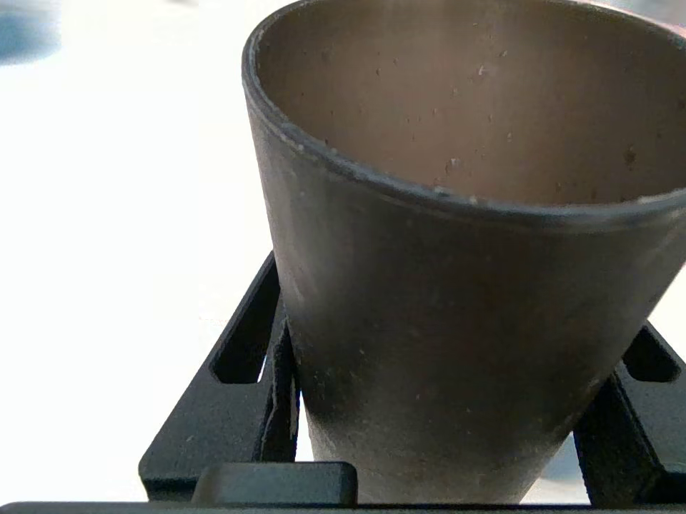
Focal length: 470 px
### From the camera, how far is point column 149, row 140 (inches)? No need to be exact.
Approx. 21 in.

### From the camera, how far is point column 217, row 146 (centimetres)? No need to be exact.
Approx. 52 cm.

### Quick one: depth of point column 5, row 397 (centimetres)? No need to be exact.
Approx. 29 cm.

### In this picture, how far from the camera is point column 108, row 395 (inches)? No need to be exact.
Approx. 12 in.

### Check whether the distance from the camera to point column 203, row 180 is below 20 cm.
No.

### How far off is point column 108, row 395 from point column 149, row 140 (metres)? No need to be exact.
Approx. 0.32 m.

